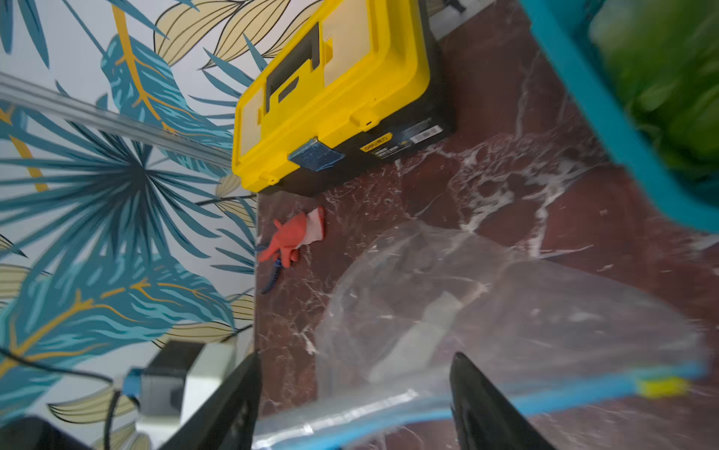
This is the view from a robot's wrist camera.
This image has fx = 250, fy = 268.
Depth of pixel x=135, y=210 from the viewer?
Roughly 0.59 m.
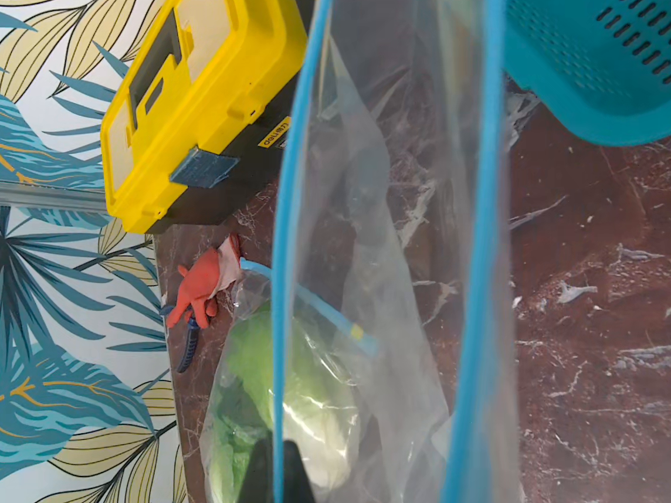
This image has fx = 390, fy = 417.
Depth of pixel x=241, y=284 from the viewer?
Roughly 0.55 m.
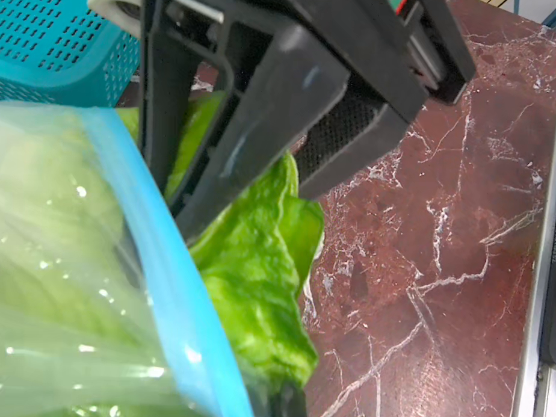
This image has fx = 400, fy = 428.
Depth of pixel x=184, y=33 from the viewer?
Roughly 0.11 m.
